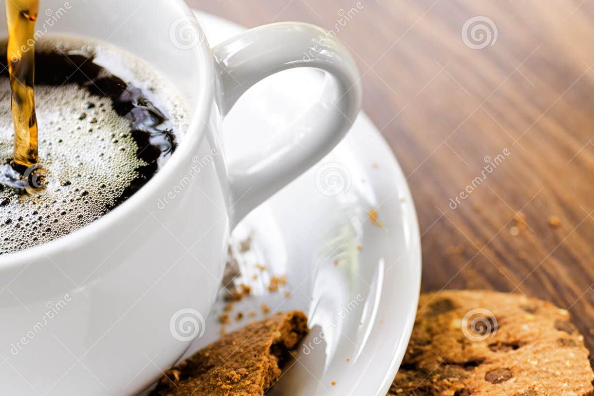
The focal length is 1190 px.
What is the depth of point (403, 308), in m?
0.269
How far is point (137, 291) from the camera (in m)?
0.236
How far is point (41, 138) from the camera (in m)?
0.267
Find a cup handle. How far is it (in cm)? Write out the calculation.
Position in the image: (310, 123)
Opposite edges: (237, 221), (304, 24)
Span in pixels = sqrt((304 - 237)**2 + (221 - 24)**2) = 208 px
Real span ~ 4.6 cm
Depth = focal length * real span / span in pixels = 1190 * 4.6 / 208 = 26.3 cm
